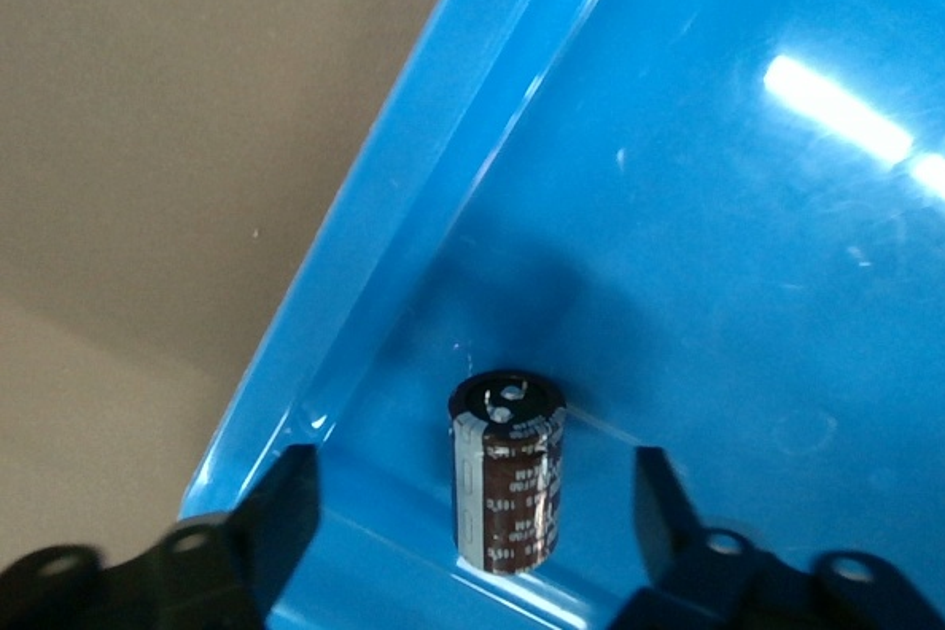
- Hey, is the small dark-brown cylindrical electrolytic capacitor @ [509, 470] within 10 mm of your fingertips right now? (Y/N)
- N
